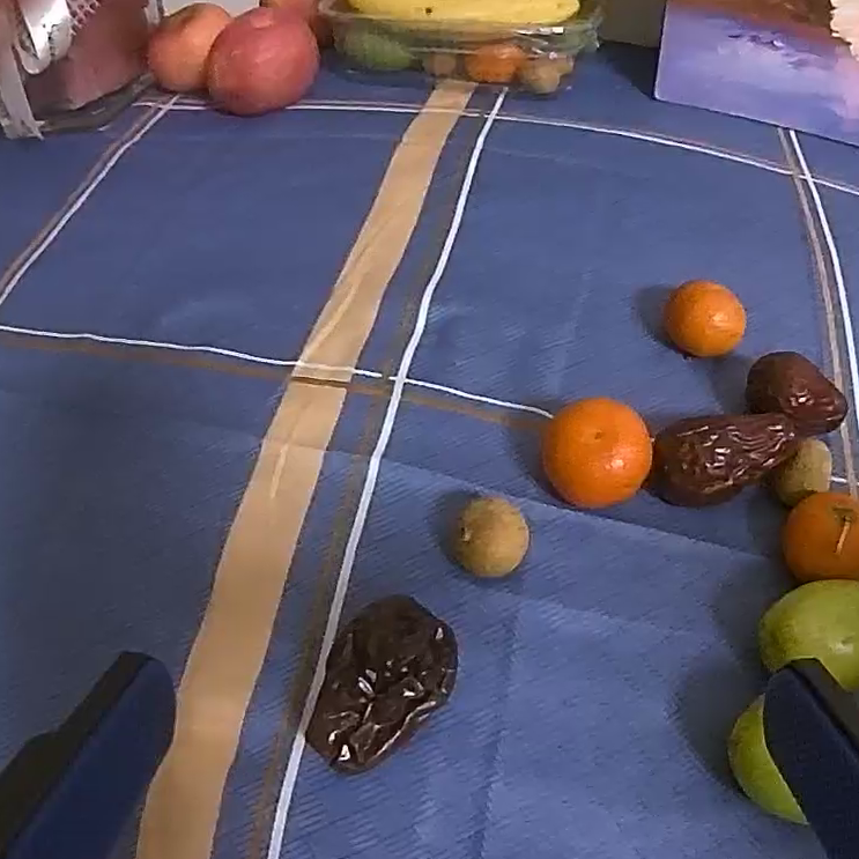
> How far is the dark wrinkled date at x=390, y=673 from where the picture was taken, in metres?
0.195 m
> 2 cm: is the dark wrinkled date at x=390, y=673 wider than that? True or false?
True
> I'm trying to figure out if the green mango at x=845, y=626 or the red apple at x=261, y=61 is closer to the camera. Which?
The green mango
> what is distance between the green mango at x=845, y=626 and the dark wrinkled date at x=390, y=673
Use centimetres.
14.1 cm
